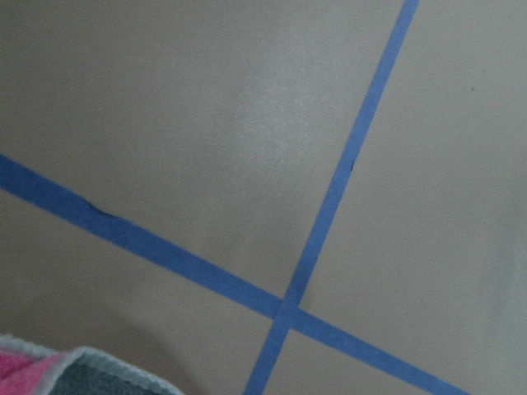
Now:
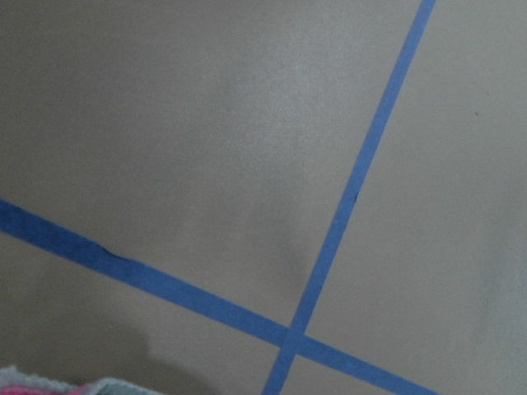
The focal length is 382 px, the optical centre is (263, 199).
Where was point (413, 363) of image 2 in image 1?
[412, 344]
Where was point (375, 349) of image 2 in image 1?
[373, 327]
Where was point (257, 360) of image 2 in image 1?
[248, 332]
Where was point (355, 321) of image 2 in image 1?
[351, 297]
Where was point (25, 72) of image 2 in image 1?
out of view
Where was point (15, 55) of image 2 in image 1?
out of view
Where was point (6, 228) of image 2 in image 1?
out of view
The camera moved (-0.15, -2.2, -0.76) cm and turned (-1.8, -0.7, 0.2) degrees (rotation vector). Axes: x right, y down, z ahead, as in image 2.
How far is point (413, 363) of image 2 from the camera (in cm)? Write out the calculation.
Same point in image 1: (412, 344)
Lens distortion: small
With the camera's turn undone = (412, 344) rotated by (1.8, 0.7, -0.2) degrees = (416, 331)
Disparity in y = 331 - 363 = -32 px
Pixels from centre = 331 - 199 = 132 px
Depth = (focal length · move down - pixels from centre · move ahead) / disparity = (382 · (-2.2) - 132 · (-0.76)) / (-32) = (-840.4 - (-100.32)) / (-32) = -740.08 / (-32) = 23.1 cm
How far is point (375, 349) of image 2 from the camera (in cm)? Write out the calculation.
Same point in image 1: (373, 327)
Lens distortion: small
With the camera's turn undone = (373, 327) rotated by (1.8, 0.7, -0.2) degrees = (377, 314)
Disparity in y = 314 - 349 = -35 px
Pixels from centre = 314 - 199 = 115 px
Depth = (focal length · move down - pixels from centre · move ahead) / disparity = (382 · (-2.2) - 115 · (-0.76)) / (-35) = (-840.4 - (-87.4)) / (-35) = -753 / (-35) = 21.5 cm
